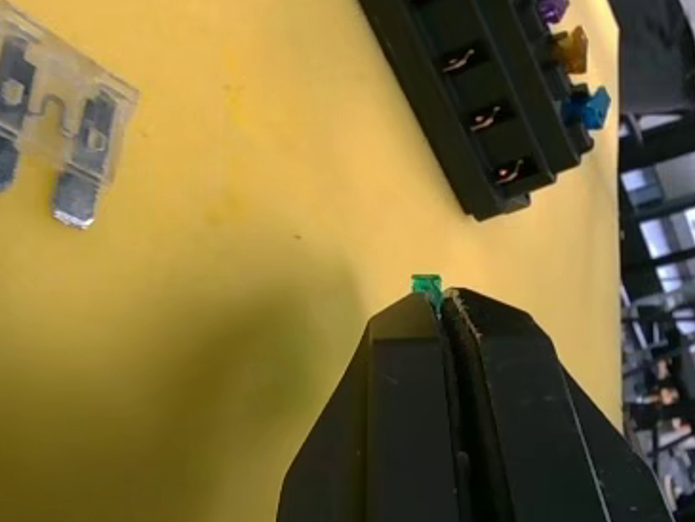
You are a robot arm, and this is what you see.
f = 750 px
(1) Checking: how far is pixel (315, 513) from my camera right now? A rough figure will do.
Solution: 0.06 metres.
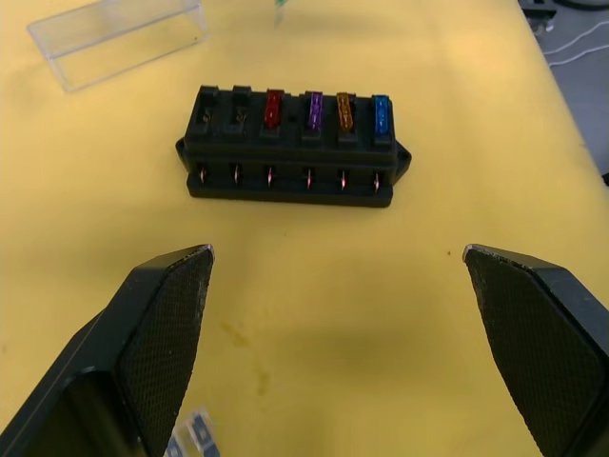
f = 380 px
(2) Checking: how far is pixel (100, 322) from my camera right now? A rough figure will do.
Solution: 0.06 metres.
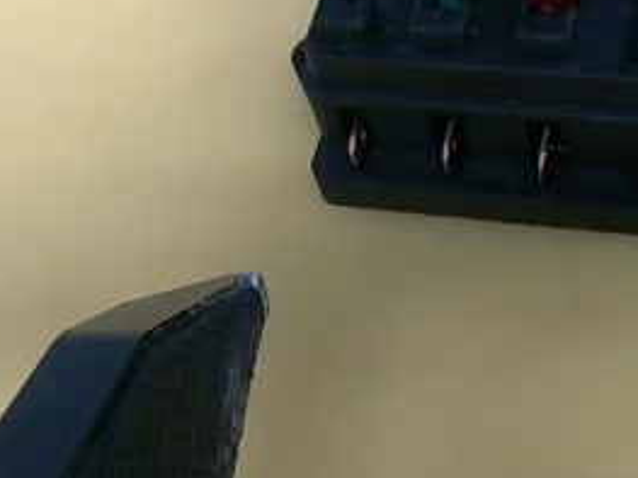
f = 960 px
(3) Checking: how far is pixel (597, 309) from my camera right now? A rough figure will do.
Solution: 0.14 metres.
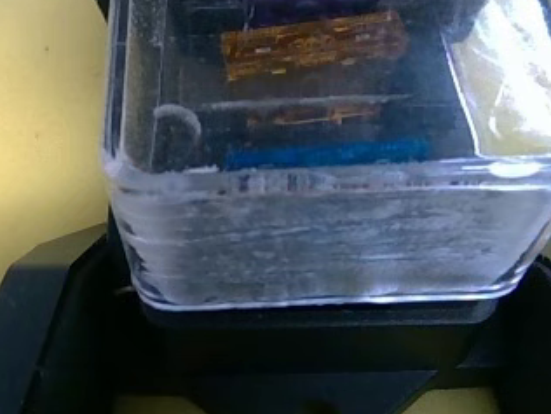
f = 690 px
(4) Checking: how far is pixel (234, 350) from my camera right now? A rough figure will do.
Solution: 0.07 metres.
